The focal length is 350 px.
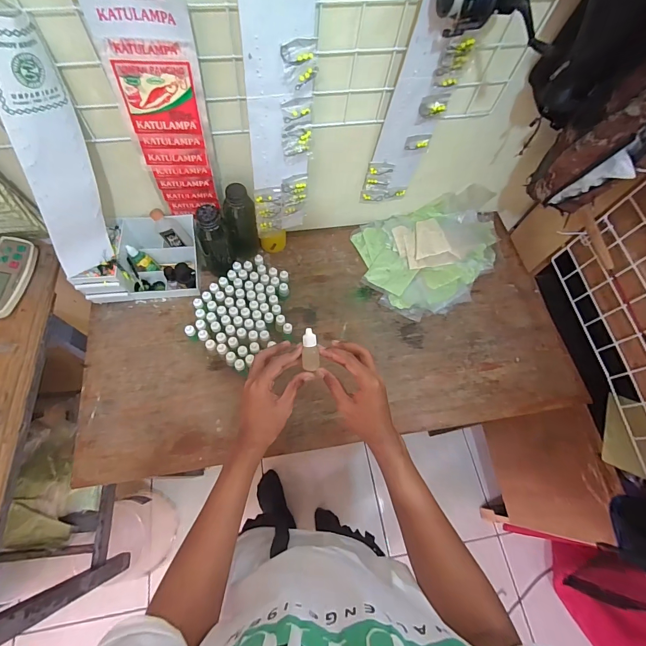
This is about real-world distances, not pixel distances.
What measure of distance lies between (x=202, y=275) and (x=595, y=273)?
82.8 cm

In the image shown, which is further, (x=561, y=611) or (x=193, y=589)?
(x=561, y=611)

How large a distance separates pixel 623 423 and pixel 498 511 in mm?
648

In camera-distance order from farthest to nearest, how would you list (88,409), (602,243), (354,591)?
(602,243)
(88,409)
(354,591)

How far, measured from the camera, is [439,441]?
1.344 metres

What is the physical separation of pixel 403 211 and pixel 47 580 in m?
1.422

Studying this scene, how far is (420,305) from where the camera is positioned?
30.30 inches

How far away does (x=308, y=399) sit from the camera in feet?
2.218

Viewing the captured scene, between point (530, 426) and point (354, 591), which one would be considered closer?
point (354, 591)

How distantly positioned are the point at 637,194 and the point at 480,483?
3.463 ft

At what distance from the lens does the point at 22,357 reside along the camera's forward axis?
0.573 meters

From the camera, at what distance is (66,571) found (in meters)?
1.034

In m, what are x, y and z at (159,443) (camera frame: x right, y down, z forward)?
(-0.298, 0.217, 0.632)

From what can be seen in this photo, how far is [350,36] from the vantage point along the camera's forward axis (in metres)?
0.461

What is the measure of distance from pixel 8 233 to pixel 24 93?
1.116ft

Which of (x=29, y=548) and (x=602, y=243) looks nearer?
(x=602, y=243)

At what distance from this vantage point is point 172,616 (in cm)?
35.3

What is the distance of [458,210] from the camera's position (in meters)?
0.832

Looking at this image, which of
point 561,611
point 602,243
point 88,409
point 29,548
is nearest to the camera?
point 88,409

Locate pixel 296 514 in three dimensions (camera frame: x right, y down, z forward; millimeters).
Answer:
(-94, 654, 1235)

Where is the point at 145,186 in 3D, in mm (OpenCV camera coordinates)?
(-344, -266, 646)

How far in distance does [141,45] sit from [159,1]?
0.187 feet

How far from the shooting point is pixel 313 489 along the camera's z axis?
4.167ft
